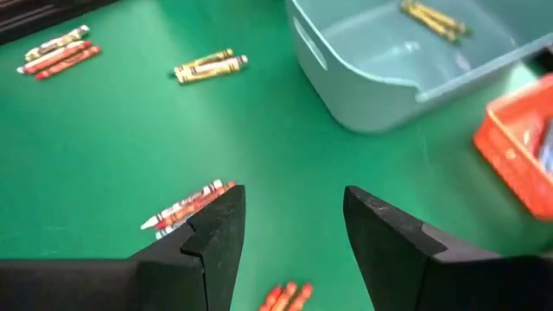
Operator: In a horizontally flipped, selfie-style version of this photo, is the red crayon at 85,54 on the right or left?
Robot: right
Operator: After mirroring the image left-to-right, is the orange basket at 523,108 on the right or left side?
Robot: left
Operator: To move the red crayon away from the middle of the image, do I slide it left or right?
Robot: left
